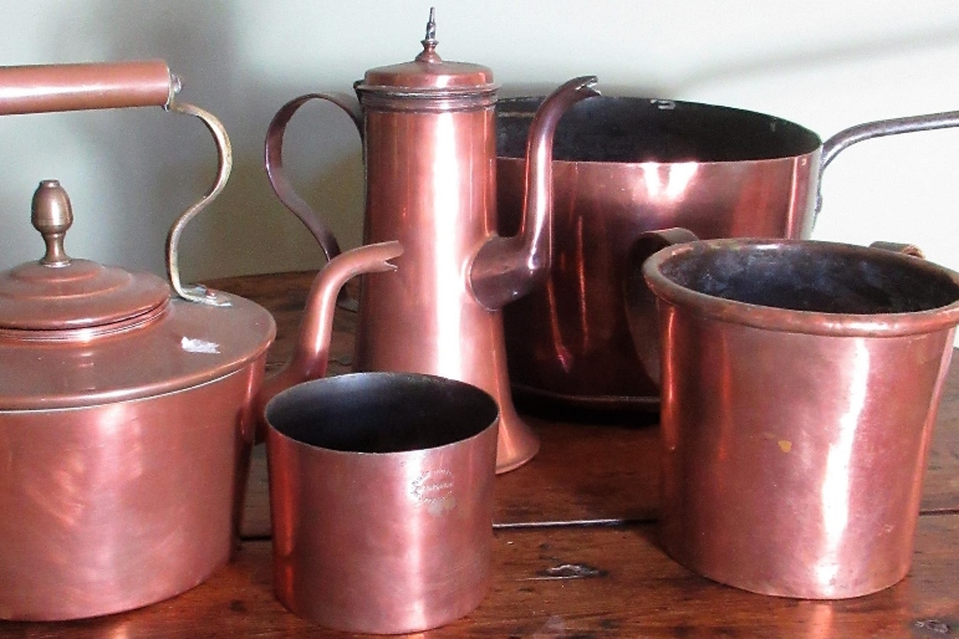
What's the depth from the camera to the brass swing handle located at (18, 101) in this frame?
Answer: Approx. 92.1 cm.
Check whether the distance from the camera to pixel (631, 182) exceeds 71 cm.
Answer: Yes.
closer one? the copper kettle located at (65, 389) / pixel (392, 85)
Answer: The copper kettle located at (65, 389).
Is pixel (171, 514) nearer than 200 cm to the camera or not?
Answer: Yes.
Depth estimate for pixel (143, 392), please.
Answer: Approx. 87.8 cm.
